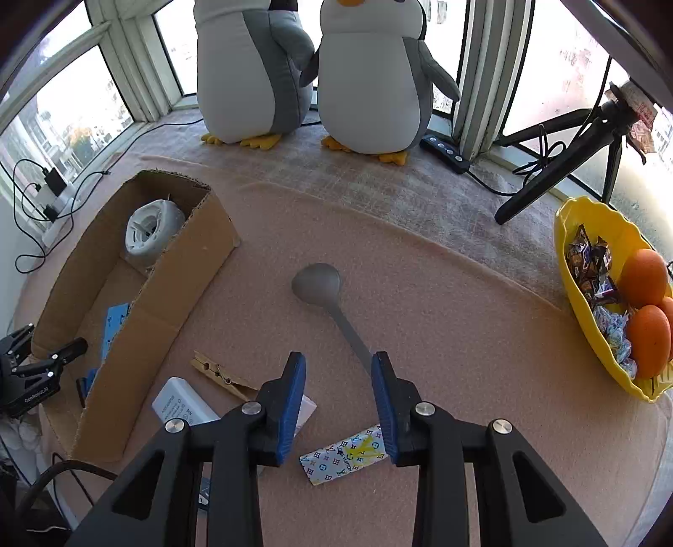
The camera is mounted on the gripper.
Between pixel <245, 365> and pixel <512, 162>, what's closest to the camera?
Answer: Pixel <245, 365>.
Checking: how far is pixel <418, 219> from my camera right now?
Answer: Approx. 22.5 cm.
Checking: how far is pixel <494, 220> from my camera right now?
Answer: Approx. 22.0 cm.
Depth comparison between pixel <208, 429> and pixel <308, 169>: which is farther?
Answer: Pixel <308, 169>.
Distance of pixel <151, 415> from the lens?
Answer: Approx. 15.8 cm.
How far apart, point to point, are pixel <308, 169> and pixel <418, 219>?
Answer: Approx. 13.4 cm.
